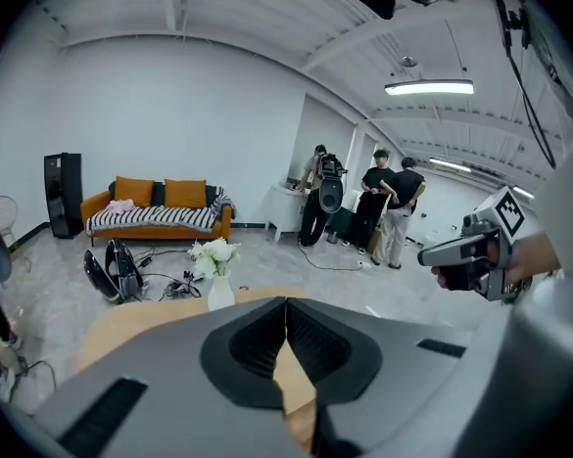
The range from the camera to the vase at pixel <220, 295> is 0.4 m.
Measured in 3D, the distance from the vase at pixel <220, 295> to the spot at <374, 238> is 2.7 m.
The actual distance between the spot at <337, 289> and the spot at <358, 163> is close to 3.0 m.
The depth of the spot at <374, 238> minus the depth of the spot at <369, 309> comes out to 1.2 m.
